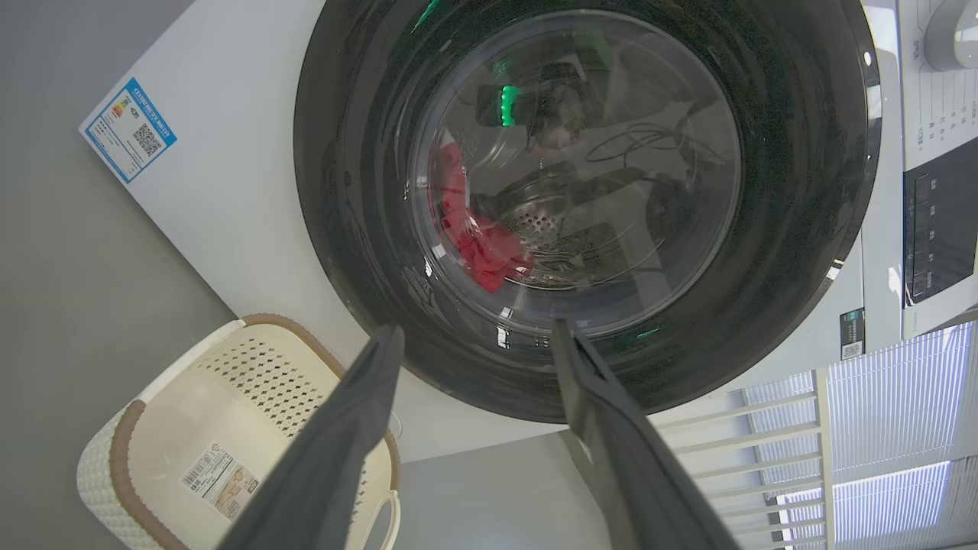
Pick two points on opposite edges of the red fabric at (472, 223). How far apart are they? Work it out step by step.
Actual size ≈ 13.6 cm
Opposite edges: (439, 174), (508, 276)
Apparent size = sqrt((508 - 439)^2 + (276 - 174)^2) = 123 px
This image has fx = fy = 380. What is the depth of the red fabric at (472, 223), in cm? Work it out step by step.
Distance from the camera = focal length * actual size / apparent size = 380 * 13.6 / 123 = 42.0 cm
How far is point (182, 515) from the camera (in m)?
0.358
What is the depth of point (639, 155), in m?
0.347
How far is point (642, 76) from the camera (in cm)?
30.6
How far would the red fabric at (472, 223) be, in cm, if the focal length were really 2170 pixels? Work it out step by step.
Distance from the camera = focal length * actual size / apparent size = 2170 * 13.6 / 123 = 239.9 cm
